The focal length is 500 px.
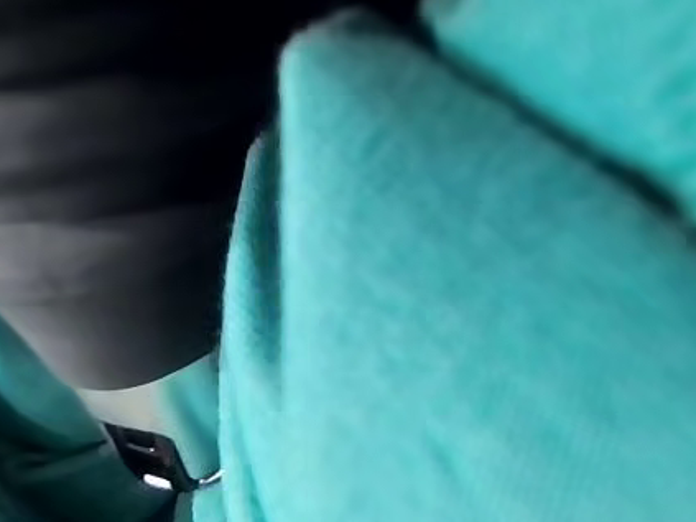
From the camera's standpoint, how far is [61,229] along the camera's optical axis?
2.07 inches

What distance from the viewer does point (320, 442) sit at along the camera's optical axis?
0.144ft

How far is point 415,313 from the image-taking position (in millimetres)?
39

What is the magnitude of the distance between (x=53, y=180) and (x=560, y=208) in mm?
46

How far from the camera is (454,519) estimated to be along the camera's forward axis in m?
0.037

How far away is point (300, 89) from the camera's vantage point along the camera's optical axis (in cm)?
4.4

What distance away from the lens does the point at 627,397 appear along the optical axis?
0.108 feet

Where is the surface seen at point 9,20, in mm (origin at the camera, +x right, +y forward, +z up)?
(-45, 64, 32)

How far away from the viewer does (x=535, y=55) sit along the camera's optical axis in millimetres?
38

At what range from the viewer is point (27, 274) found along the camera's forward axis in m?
0.053

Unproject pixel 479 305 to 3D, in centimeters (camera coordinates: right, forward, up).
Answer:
(0.9, 3.7, -0.3)

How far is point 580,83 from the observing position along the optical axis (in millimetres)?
37

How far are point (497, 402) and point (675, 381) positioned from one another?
1.0 centimetres

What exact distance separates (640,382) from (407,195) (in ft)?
0.066

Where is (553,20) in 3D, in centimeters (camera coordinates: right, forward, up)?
(1.4, 3.7, 1.6)

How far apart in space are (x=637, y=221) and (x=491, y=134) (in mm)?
11
